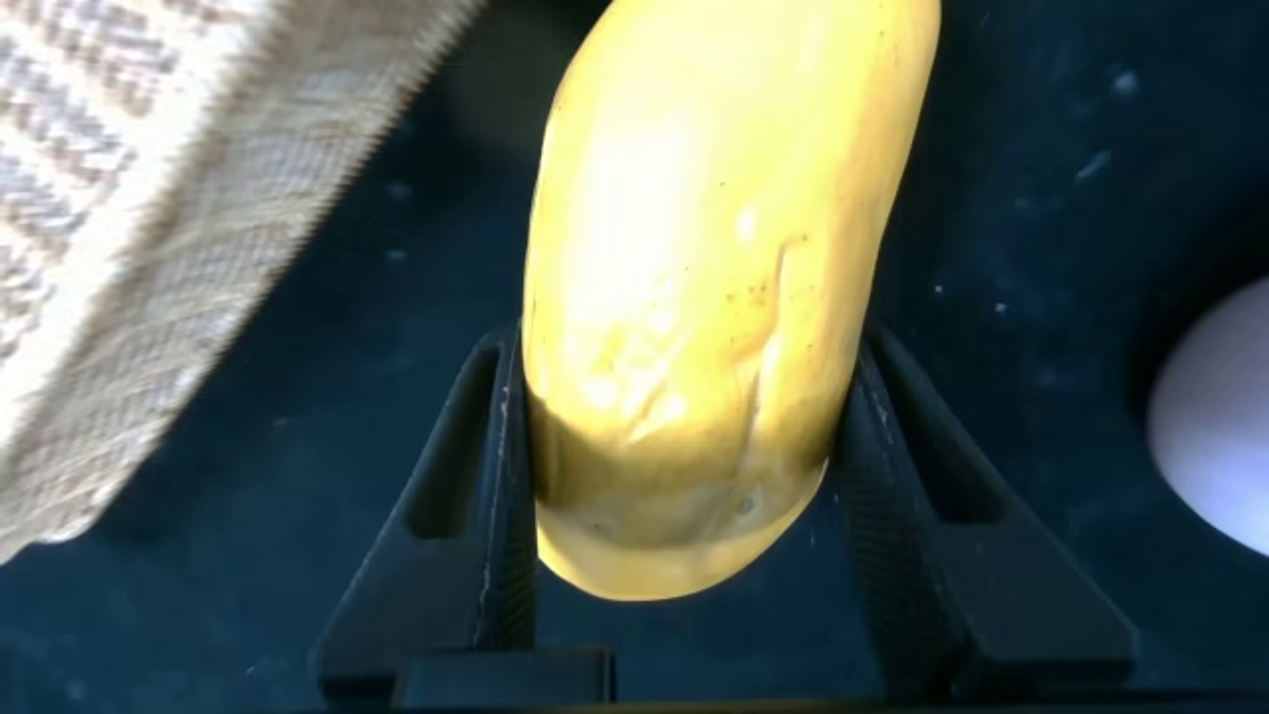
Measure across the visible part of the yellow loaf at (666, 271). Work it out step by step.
Physical size ≈ 5.2 cm
Opposite edges: (530, 236), (860, 322)
Size in pixels = √((860 - 530)² + (322 - 236)²) = 341 px
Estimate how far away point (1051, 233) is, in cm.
14.2
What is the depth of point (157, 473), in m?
0.216
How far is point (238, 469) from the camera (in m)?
0.209
